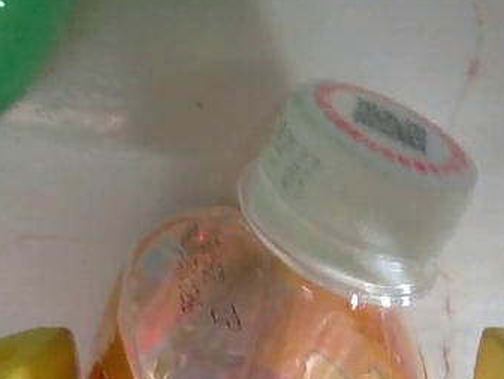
**Question:** i need the depth for the orange-red bottle at <272, 373>
Use centimetres. A rough figure will do. Leave out the unit.
**Answer:** 9

